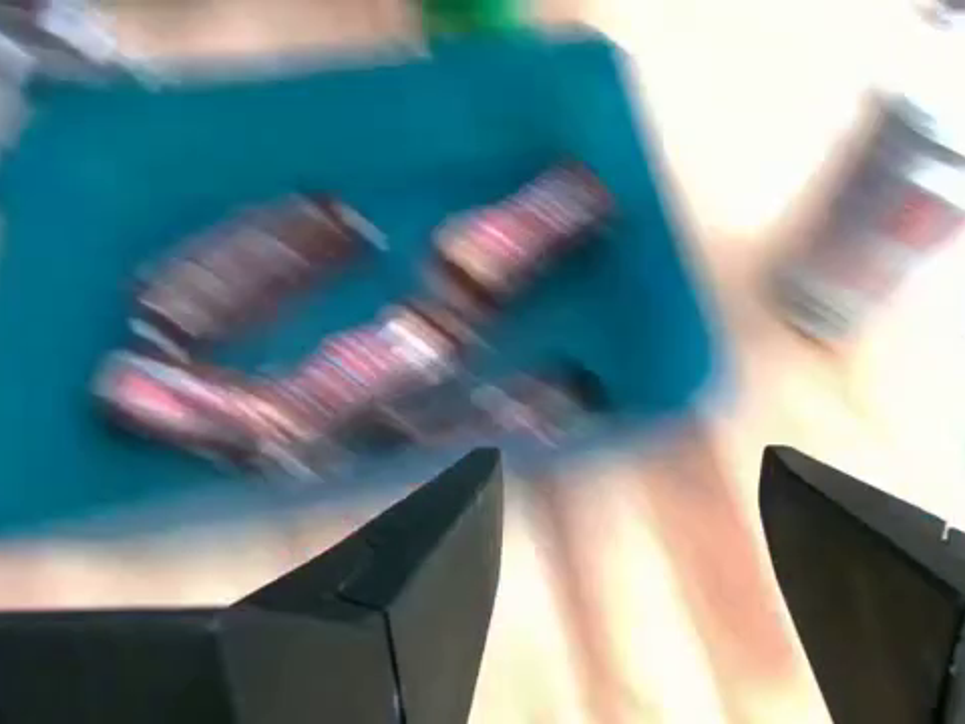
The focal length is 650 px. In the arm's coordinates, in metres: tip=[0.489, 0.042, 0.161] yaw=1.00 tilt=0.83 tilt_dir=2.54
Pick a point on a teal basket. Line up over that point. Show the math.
Teal basket: at (421, 137)
Spot straight below the gripper: (592, 597)
Gap right in the picture: about -0.085 m
Gap up in the picture: about 0.206 m
Picture right, in the arm's axes = (cos(yaw), sin(yaw)) = (cos(1.00), sin(1.00)) = (0.540, 0.841)
Picture up, in the arm's axes = (-sin(yaw), cos(yaw)) = (-0.841, 0.540)
Move = gap right * picture right + gap up * picture up = -0.085 * (0.540, 0.841) + 0.206 * (-0.841, 0.540) = (-0.219, 0.040) m
Goal = tip + move = (0.489, 0.042) + (-0.219, 0.040) = (0.270, 0.082) m
Length of the move = sqrt((-0.219)^2 + 0.040^2) = 0.223 m
Already lined up (within 0.02 m)? 0.223 >= 0.02, so no
